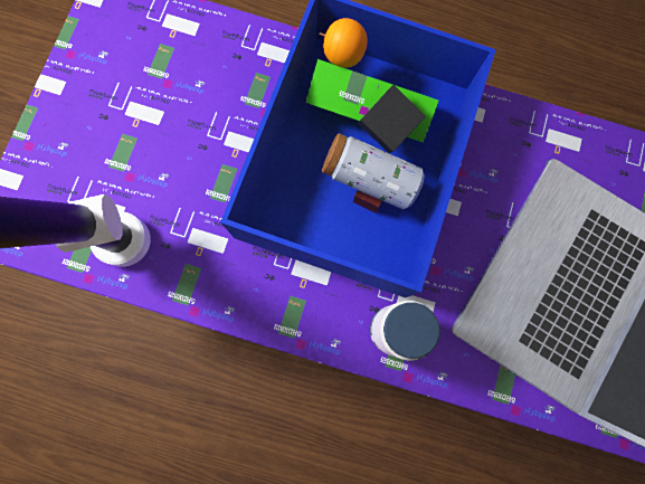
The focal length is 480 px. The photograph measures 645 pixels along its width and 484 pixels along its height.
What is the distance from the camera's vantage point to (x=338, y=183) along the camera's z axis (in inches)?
32.18

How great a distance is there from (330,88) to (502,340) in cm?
49.0

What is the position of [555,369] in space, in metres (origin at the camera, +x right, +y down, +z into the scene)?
(0.372, 0.204, 0.757)

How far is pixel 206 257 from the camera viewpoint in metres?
0.794

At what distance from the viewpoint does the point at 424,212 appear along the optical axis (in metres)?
0.810

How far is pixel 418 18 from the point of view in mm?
1551

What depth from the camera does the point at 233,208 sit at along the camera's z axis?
0.696m

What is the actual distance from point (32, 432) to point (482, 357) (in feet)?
3.961

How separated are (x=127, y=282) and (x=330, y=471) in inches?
32.55

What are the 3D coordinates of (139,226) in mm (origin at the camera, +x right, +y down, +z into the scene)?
(-290, -25, 766)

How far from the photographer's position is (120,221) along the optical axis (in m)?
0.693

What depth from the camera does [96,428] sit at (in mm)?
1310

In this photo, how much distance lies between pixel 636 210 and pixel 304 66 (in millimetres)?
626

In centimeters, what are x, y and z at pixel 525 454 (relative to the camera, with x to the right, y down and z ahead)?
(56.2, 58.7, 131.3)

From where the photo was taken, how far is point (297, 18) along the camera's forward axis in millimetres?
1544

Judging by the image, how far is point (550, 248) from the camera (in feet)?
2.602
